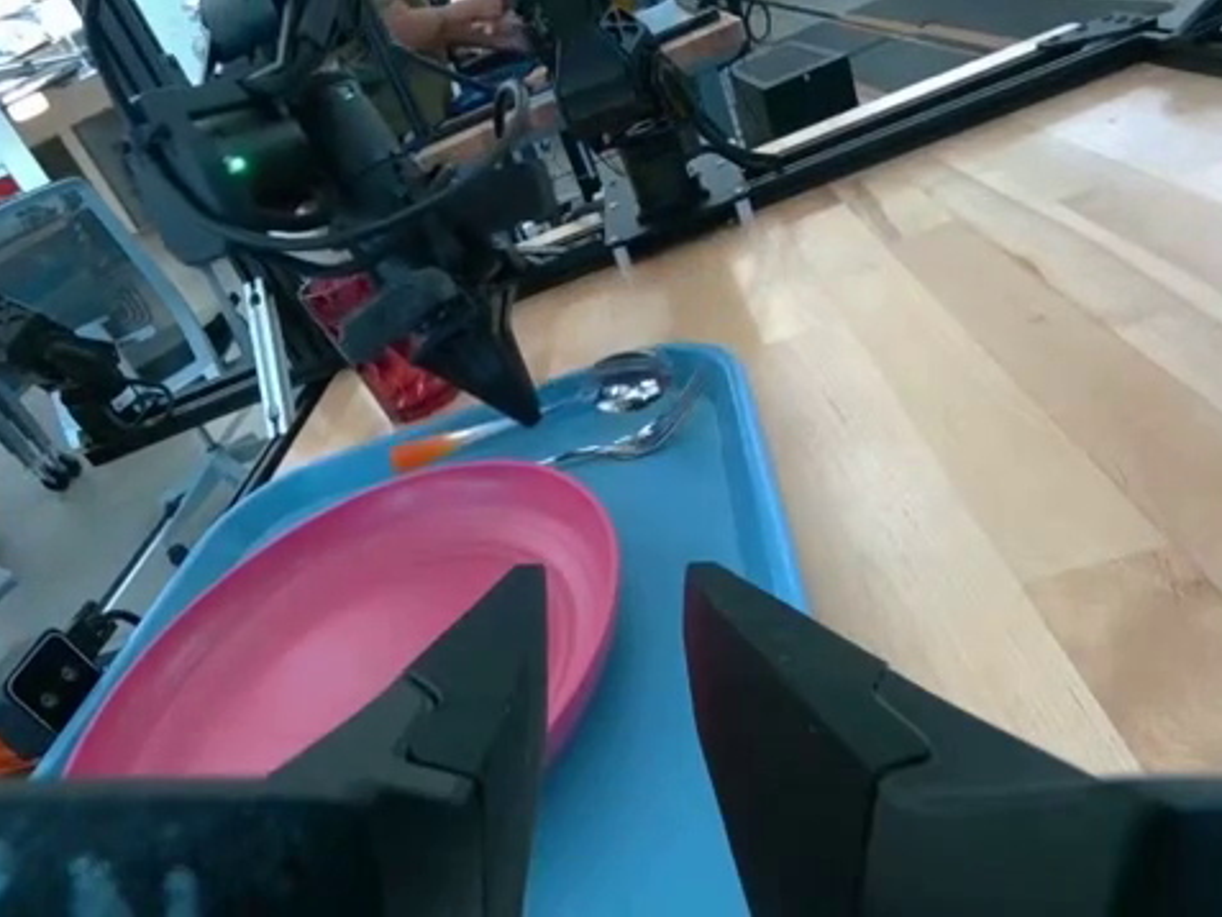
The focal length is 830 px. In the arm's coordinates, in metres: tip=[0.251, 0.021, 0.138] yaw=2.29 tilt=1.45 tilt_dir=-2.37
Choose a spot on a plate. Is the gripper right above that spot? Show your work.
Plate: at (316, 621)
Spot straight below the gripper: below the picture
Error right in the picture: about -0.200 m
Error up in the picture: about 0.242 m
Picture right, in the arm's axes = (cos(yaw), sin(yaw)) = (cos(2.29), sin(2.29)) = (-0.659, 0.752)
Picture up, in the arm's axes = (-sin(yaw), cos(yaw)) = (-0.752, -0.659)
Move = error right * picture right + error up * picture up = -0.200 * (-0.659, 0.752) + 0.242 * (-0.752, -0.659) = (-0.050, -0.310) m
Target = tip + move = (0.251, 0.021) + (-0.050, -0.310) = (0.201, -0.289) m
Distance to move = sqrt((-0.050)^2 + (-0.310)^2) = 0.314 m
Lined up (within 0.02 m)? 0.314 >= 0.02, so no
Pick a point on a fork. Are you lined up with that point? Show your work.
Fork: at (631, 446)
Spot straight below the gripper: below the picture
Error right in the picture: about -0.027 m
Error up in the picture: about 0.314 m
Picture right, in the arm's axes = (cos(yaw), sin(yaw)) = (cos(2.29), sin(2.29)) = (-0.659, 0.752)
Picture up, in the arm's axes = (-sin(yaw), cos(yaw)) = (-0.752, -0.659)
Move = error right * picture right + error up * picture up = -0.027 * (-0.659, 0.752) + 0.314 * (-0.752, -0.659) = (-0.218, -0.227) m
Target = tip + move = (0.251, 0.021) + (-0.218, -0.227) = (0.033, -0.206) m
Distance to move = sqrt((-0.218)^2 + (-0.227)^2) = 0.315 m
Lined up (within 0.02 m)? 0.315 >= 0.02, so no
